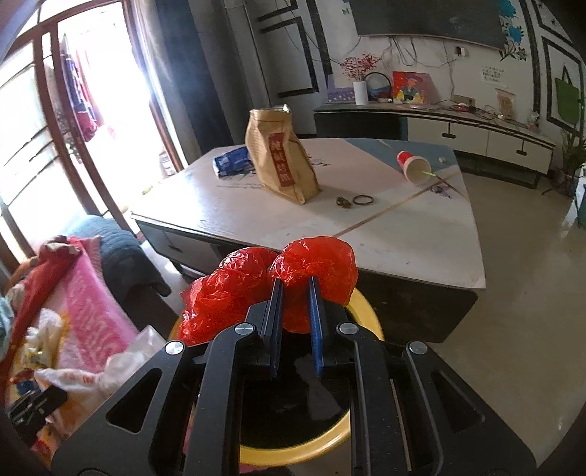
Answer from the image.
Which would the camera see as farther away: point (466, 142) or point (220, 326)?
(A) point (466, 142)
(B) point (220, 326)

A

What distance separates point (443, 255) from the camera?
(A) 6.8in
(B) 14.2in

B

Depth estimate for point (299, 92), please.
(A) 74.5in
(B) 44.1in

A

Depth estimate for point (345, 332), please.
(A) 2.9in
(B) 1.5in
(C) 5.8in

A

How far is point (379, 57) from where the picture was taken?
(A) 52.1in
(B) 148.9in
(C) 88.0in
(D) 30.8in

A

